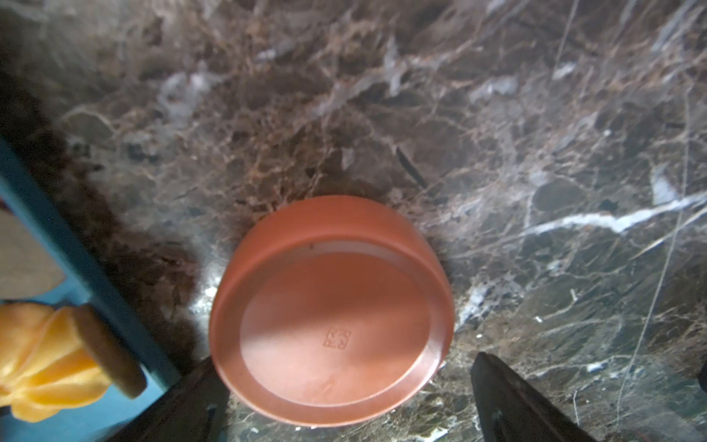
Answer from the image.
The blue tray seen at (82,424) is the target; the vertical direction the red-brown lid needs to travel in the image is down.
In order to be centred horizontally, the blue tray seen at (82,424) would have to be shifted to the right.
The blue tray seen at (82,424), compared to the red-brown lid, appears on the left side in the image.
